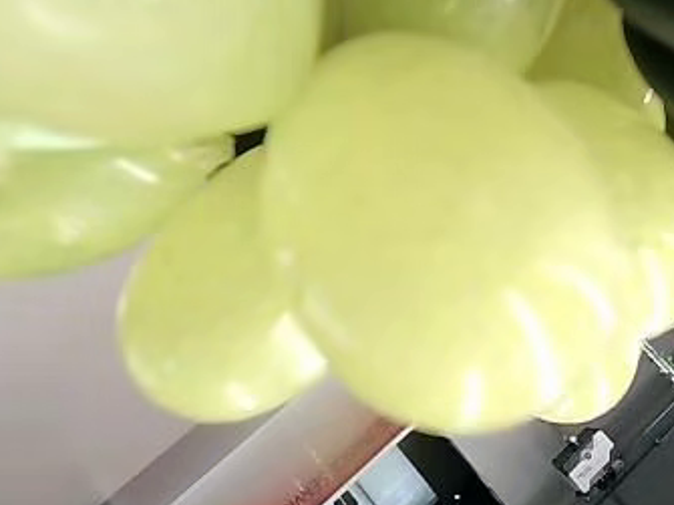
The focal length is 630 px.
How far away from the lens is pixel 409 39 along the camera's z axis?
0.066 metres

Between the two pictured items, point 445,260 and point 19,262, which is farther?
point 19,262

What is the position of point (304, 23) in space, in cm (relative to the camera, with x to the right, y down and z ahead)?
(-0.3, -2.2, 6.3)

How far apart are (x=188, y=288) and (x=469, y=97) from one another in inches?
1.60

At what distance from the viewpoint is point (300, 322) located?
68 mm

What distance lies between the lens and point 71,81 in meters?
0.055

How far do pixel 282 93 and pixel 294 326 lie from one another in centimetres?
2.6

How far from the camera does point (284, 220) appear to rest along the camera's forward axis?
6.6 cm

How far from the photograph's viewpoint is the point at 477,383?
5.4cm

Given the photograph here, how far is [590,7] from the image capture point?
0.087m

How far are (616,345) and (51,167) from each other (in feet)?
0.201

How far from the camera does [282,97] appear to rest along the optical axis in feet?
0.216

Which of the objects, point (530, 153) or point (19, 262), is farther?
point (19, 262)

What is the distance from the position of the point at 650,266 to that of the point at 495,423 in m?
0.032

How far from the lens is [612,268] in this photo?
0.188 ft

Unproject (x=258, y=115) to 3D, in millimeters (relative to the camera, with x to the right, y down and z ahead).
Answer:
(-7, -14, 66)

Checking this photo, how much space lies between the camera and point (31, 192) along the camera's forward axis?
72 mm

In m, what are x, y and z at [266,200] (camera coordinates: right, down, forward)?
(-0.007, -0.005, 0.069)

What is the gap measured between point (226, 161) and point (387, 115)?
24 mm

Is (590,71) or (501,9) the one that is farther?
(590,71)

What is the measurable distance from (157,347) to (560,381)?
1.91 inches
